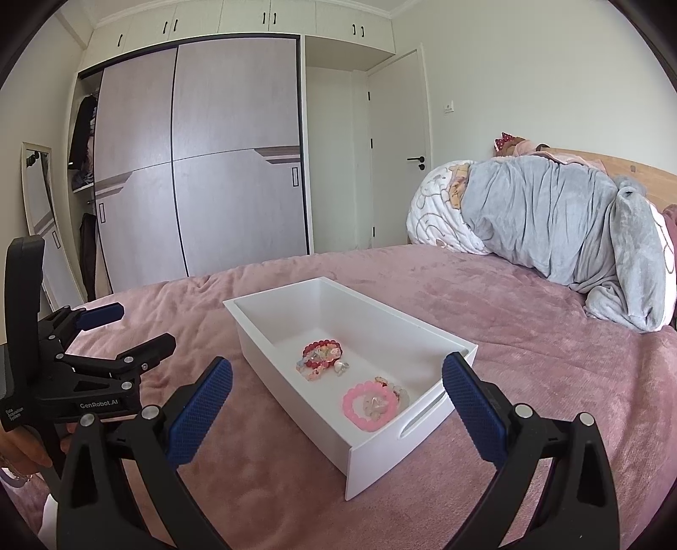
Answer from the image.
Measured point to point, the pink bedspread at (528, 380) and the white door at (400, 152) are 222.4 centimetres apart.
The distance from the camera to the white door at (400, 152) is 207.1 centimetres.
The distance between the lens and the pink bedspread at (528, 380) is 28.2 centimetres.
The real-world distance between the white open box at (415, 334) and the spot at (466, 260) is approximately 63.9 centimetres.
